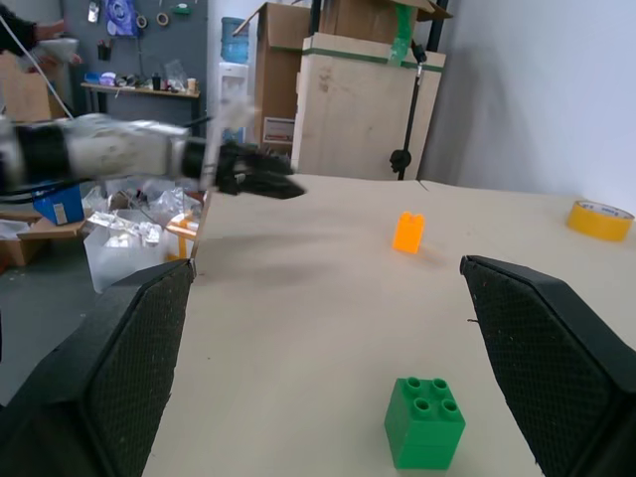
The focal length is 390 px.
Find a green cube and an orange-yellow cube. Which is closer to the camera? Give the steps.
Green cube: pixel (426, 421), depth: about 20.5 cm
Orange-yellow cube: pixel (409, 232), depth: about 50.3 cm
Depths: 20.5 < 50.3
Closer to the camera: green cube
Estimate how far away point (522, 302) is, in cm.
7.7
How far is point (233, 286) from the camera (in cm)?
38.4
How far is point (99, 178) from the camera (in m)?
0.39
